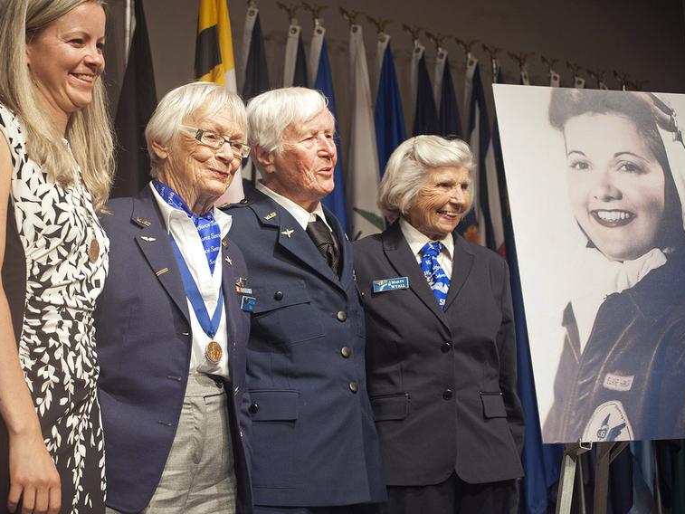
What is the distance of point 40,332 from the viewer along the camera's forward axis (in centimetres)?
161

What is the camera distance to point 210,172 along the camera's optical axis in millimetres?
2198

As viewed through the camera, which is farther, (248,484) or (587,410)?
(587,410)

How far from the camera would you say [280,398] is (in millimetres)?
2278

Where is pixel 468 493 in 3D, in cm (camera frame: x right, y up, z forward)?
(36, -68, 253)

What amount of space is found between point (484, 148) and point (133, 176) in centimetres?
218

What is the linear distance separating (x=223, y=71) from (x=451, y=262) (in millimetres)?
1628

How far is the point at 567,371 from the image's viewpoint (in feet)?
9.49

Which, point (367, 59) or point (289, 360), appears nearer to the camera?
point (289, 360)

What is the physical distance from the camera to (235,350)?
2077 mm

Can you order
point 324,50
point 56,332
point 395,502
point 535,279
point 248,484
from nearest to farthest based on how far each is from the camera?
point 56,332 → point 248,484 → point 395,502 → point 535,279 → point 324,50

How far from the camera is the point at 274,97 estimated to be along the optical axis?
8.77 ft

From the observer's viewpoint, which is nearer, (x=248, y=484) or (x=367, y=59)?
(x=248, y=484)

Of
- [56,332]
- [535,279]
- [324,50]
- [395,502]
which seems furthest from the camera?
[324,50]

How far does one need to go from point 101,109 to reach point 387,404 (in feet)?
3.93

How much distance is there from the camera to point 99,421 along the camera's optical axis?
69.9 inches

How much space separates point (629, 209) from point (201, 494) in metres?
1.83

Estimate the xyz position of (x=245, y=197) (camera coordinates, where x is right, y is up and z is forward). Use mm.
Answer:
(-294, 180, 2649)

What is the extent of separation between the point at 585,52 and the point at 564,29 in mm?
202

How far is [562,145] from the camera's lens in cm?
308

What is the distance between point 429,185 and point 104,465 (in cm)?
150

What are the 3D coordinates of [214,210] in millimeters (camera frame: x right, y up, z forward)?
(-345, 125, 2341)

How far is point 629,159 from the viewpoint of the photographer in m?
3.08
